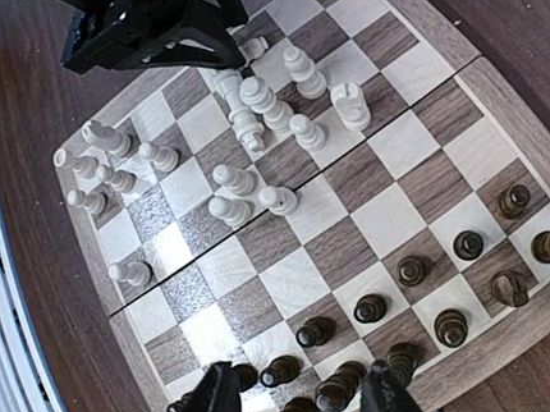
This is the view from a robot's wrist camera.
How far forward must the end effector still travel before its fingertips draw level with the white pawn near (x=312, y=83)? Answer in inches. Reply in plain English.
Around 7.0 inches to go.
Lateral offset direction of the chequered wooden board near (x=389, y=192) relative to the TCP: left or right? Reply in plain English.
Right, I think.
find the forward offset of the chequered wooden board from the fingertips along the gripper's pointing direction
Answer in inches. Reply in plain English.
5.3 inches along the approach axis.
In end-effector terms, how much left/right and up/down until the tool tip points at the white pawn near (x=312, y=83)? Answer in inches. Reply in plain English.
Move 0.4 inches right and 0.8 inches up.
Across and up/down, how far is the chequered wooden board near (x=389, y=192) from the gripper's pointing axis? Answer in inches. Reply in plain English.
Move the gripper 2.0 inches right and 1.0 inches down.
